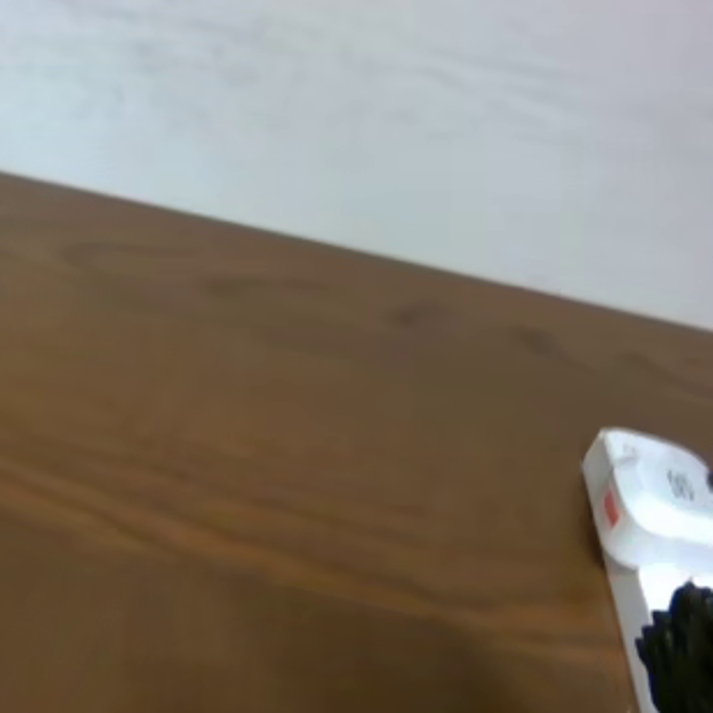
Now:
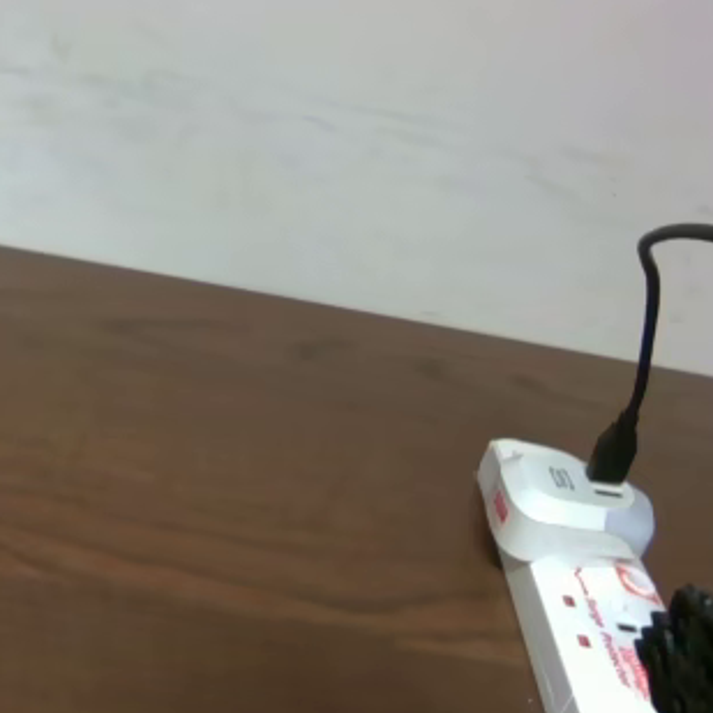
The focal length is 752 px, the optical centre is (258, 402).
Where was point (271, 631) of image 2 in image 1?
[367, 621]
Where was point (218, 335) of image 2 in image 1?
[318, 299]
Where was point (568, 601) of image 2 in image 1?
hidden
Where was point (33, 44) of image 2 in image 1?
out of view
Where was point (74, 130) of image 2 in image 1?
[180, 77]
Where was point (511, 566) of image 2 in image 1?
[615, 570]
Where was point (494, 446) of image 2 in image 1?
[605, 438]
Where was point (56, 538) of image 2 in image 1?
[158, 512]
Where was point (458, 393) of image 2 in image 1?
[565, 371]
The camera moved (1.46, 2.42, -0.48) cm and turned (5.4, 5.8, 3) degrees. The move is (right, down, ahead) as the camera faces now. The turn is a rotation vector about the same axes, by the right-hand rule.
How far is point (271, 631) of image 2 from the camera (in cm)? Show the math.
Same point in image 1: (367, 621)
Lens distortion: small
Without the rotation = (367, 621) rotated by (-5.4, -5.8, -3) degrees = (306, 693)
Parallax in y = 693 - 631 = 62 px
Pixels from centre = 693 - 402 = 291 px
Depth = (focal length * move down - pixels from centre * move ahead) / parallax = (752 * 2.42 - 291 * (-0.48)) / 62 = (1819.84 - (-139.68)) / 62 = 1959.52 / 62 = 31.6 cm
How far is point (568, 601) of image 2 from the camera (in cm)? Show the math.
Same point in image 1: hidden, so can't triangulate
Depth by eye ≈ 31.9 cm
